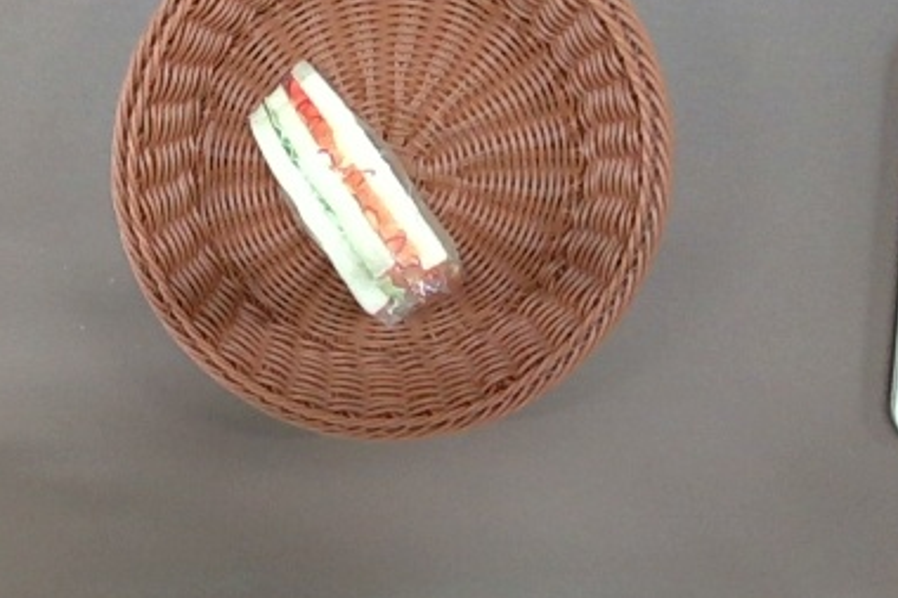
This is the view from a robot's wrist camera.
**Any idea how wide the sandwich at column 350, row 223 is (centimetres)?**
In reality, the sandwich at column 350, row 223 is 5.1 centimetres wide.

**Next, the distance between the round reddish-brown basket at column 556, row 62 and the sandwich at column 350, row 223. [centimetres]**
Straight-line distance, the round reddish-brown basket at column 556, row 62 to the sandwich at column 350, row 223: 16.1 centimetres.

